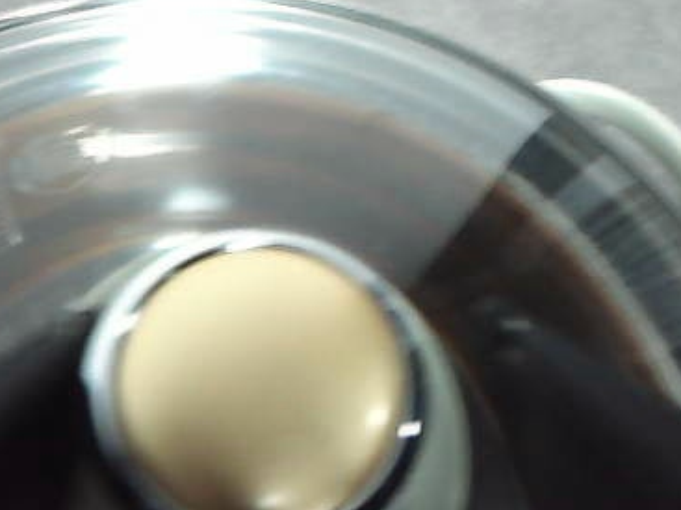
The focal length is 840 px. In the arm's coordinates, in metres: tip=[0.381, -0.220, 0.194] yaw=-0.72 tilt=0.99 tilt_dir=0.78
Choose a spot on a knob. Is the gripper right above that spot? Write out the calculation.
Knob: pixel (262, 386)
Going straight down, the gripper lands at: (289, 329)
Error right in the image ~ -0.005 m
Error up in the image ~ -0.015 m
Image right, in the arm's axes = (cos(yaw), sin(yaw)) = (cos(-0.72), sin(-0.72)) = (0.752, -0.659)
Image up, in the arm's axes = (-sin(yaw), cos(yaw)) = (0.659, 0.752)
Move = error right * image right + error up * image up = -0.005 * (0.752, -0.659) + (-0.015) * (0.659, 0.752) = (-0.014, -0.008) m
Goal = tip + move = (0.381, -0.220) + (-0.014, -0.008) = (0.367, -0.228) m
Distance to move = sqrt((-0.014)**2 + (-0.008)**2) = 0.016 m
Lined up (within 0.02 m)? 0.016 < 0.02, so yes
